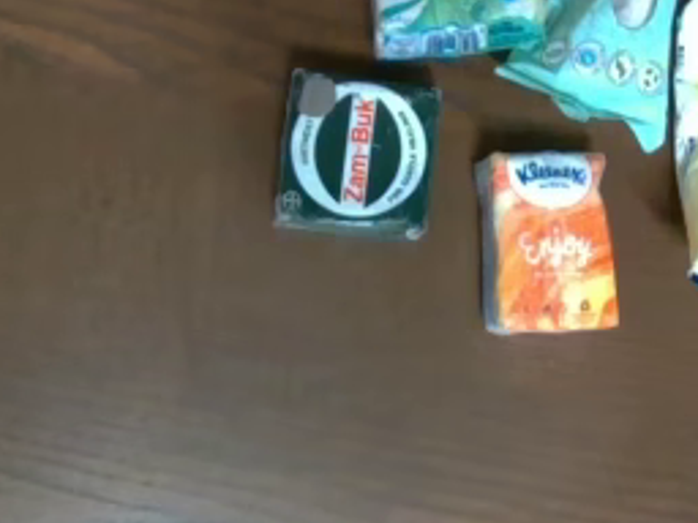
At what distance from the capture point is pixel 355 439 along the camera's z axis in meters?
0.378

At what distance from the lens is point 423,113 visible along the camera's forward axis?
0.371 meters

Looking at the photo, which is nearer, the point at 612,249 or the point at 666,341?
the point at 612,249

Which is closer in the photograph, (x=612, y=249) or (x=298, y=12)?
(x=612, y=249)

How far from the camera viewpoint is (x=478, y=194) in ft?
1.292

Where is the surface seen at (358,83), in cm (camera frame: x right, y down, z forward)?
(0.4, -7.3, 36.8)

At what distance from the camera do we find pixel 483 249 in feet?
1.239

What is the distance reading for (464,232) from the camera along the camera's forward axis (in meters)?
0.393

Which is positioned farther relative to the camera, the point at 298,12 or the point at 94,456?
the point at 298,12

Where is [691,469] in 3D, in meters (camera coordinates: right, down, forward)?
(0.152, 0.093, 0.391)

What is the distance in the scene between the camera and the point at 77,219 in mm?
376

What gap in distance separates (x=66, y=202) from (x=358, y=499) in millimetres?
177

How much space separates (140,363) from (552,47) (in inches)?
8.58

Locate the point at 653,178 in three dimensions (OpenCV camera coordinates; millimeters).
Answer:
(138, -37, 404)

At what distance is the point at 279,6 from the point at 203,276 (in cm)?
12.4

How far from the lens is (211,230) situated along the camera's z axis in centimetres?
38.1

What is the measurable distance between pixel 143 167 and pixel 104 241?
35 millimetres

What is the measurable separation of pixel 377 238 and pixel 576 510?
148mm

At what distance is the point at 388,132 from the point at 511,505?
169 mm

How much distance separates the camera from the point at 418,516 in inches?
14.84

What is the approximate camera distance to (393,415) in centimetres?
38.0
